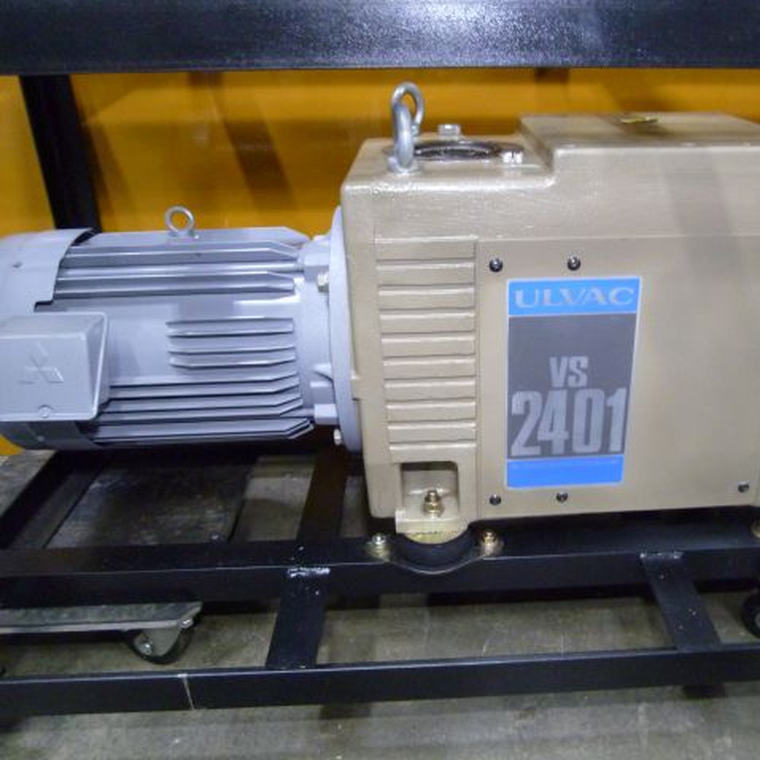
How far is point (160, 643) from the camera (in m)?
0.841
